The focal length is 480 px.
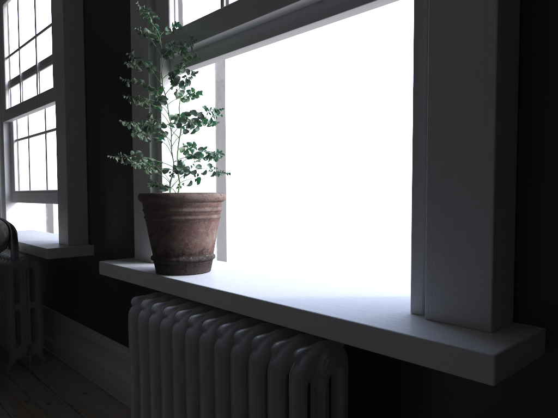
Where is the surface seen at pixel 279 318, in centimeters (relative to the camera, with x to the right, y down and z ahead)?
(0, 31, 148)

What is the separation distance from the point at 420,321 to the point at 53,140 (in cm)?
324

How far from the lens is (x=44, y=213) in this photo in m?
4.71

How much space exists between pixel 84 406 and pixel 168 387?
1.33 metres

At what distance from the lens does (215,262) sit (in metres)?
2.39

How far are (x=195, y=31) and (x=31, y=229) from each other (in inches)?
133

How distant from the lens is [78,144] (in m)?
3.20

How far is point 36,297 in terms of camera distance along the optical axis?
11.6ft

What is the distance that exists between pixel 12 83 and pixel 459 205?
417 cm

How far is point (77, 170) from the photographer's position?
321 cm

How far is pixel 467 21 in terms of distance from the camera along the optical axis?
1.18 m

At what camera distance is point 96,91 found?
3.10m

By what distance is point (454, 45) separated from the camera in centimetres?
121

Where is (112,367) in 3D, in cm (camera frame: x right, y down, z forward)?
(-104, 93, 303)

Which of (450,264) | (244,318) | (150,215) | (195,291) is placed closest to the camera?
(450,264)

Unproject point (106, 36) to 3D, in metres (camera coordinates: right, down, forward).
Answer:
(-1.06, -1.12, 2.97)

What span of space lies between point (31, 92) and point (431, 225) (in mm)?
3581

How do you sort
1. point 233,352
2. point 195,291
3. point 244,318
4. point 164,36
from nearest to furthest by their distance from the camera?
1. point 233,352
2. point 244,318
3. point 195,291
4. point 164,36

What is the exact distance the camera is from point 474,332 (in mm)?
1168

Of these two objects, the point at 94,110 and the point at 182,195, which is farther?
the point at 94,110

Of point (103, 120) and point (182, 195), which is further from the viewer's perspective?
point (103, 120)

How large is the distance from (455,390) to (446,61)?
0.91 meters

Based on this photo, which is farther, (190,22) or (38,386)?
(38,386)
